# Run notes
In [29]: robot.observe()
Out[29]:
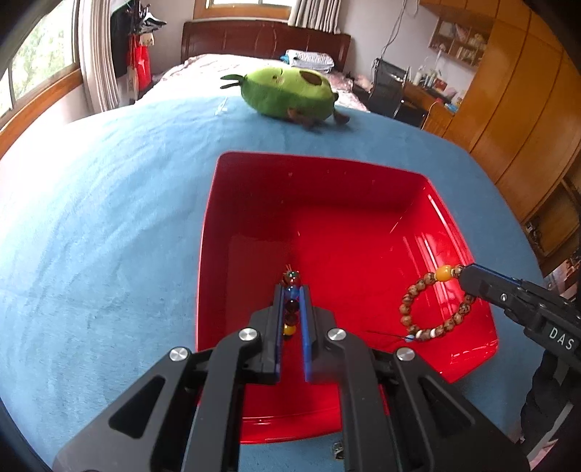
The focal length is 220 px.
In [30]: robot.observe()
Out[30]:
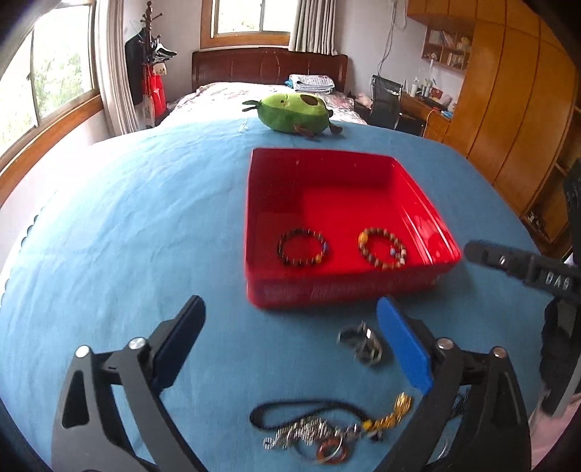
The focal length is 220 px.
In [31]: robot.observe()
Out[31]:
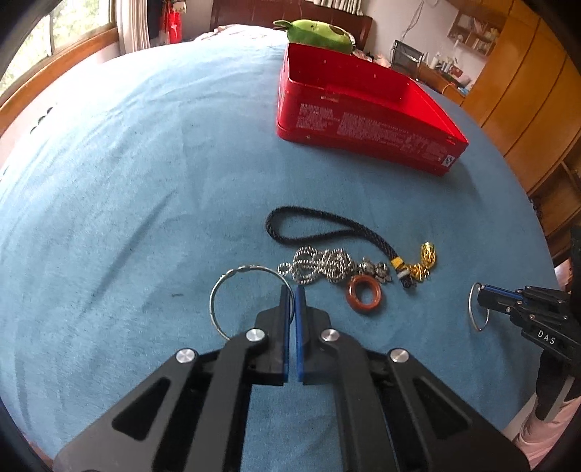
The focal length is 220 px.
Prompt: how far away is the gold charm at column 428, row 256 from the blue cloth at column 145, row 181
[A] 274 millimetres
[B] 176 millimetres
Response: [A] 274 millimetres

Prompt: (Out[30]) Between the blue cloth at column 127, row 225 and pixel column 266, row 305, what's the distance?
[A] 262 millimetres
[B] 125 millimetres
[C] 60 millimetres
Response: [A] 262 millimetres

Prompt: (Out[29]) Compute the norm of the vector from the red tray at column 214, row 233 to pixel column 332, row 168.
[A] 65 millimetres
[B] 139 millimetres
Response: [B] 139 millimetres

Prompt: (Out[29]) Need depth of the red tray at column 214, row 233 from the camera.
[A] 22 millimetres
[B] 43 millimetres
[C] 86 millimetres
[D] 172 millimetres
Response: [D] 172 millimetres

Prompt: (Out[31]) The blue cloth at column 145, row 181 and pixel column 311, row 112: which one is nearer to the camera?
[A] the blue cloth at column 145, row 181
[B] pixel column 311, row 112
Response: [A] the blue cloth at column 145, row 181

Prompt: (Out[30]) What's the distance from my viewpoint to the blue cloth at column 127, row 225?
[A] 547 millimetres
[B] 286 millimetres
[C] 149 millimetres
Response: [B] 286 millimetres

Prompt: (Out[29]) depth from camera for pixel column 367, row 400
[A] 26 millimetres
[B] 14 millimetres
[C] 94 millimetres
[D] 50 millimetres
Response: [D] 50 millimetres

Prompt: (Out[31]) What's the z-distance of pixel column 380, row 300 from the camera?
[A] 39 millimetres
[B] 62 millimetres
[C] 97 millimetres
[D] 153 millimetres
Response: [D] 153 millimetres

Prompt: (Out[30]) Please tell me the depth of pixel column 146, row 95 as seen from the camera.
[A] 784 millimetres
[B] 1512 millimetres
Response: [B] 1512 millimetres

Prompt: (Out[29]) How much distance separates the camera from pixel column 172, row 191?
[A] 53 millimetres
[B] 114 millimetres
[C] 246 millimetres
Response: [C] 246 millimetres

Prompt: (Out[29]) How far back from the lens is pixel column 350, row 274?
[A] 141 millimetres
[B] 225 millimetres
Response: [B] 225 millimetres

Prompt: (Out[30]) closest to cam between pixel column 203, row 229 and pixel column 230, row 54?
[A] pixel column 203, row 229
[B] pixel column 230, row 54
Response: [A] pixel column 203, row 229

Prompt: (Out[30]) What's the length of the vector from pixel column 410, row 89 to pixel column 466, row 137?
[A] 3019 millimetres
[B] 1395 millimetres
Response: [B] 1395 millimetres

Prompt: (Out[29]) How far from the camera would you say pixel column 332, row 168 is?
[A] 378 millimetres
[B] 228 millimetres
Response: [B] 228 millimetres

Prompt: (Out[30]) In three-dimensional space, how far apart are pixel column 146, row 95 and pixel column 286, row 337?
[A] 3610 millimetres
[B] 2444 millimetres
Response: [B] 2444 millimetres

